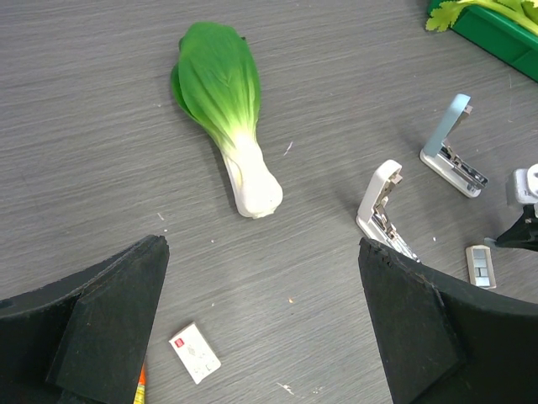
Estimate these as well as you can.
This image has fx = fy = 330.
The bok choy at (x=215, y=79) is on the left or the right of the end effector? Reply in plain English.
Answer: I'd say left.
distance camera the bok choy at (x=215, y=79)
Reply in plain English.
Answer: Somewhere near 374 millimeters.
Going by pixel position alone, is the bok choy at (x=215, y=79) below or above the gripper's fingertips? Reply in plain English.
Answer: In the camera image, the bok choy at (x=215, y=79) is above the gripper's fingertips.
